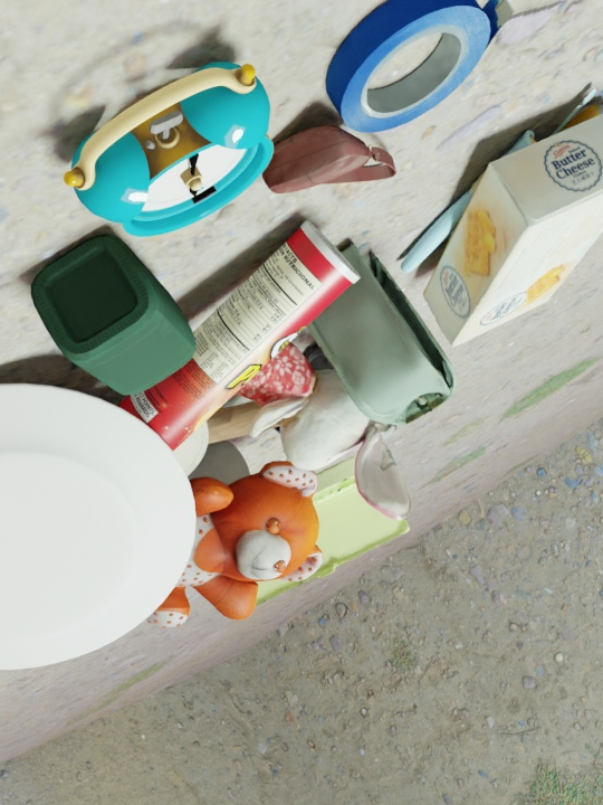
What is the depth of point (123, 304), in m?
0.57
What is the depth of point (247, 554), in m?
0.83
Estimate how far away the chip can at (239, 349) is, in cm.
68.9
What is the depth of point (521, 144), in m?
0.76
